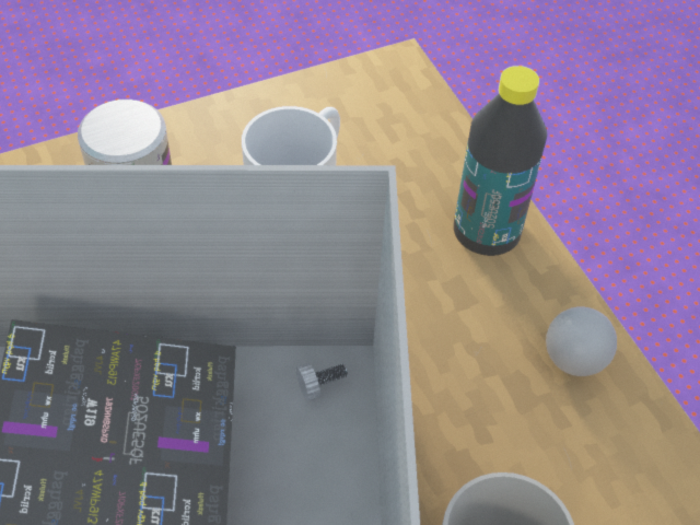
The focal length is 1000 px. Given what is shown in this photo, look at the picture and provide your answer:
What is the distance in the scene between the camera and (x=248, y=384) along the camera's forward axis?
81.9cm

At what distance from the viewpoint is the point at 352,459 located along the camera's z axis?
2.563 ft

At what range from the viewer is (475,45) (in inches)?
87.63

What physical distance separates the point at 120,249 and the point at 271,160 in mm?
244

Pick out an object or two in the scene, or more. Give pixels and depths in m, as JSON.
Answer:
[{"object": "ball", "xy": [581, 341], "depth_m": 0.797}, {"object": "bottle", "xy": [501, 166], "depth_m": 0.819}, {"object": "bolt", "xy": [317, 378], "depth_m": 0.803}]

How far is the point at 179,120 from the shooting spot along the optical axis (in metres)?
1.005

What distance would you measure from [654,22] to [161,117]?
172.3 cm

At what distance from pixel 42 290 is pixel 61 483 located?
16.8 cm

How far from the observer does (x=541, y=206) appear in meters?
1.945

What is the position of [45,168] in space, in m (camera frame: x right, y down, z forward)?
(-0.203, -0.062, 0.665)

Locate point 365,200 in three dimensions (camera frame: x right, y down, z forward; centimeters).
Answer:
(1.1, -4.3, 69.7)

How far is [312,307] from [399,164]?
0.769 ft

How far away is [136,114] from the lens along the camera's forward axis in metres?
0.854

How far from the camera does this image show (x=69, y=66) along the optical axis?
84.55 inches

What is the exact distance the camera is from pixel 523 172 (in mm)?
826
